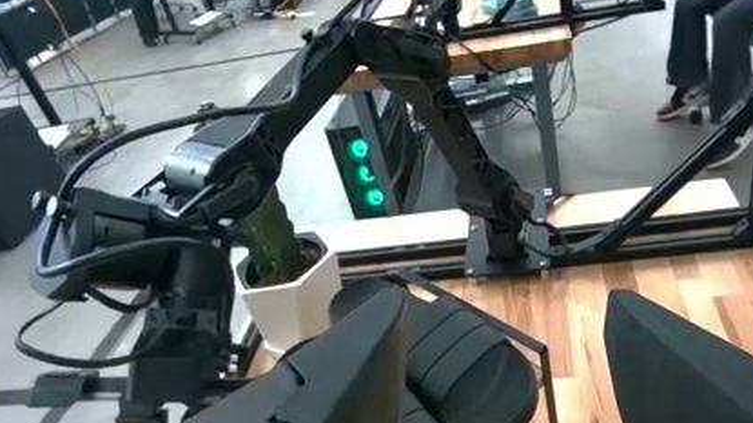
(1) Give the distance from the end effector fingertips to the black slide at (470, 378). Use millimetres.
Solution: about 401 mm
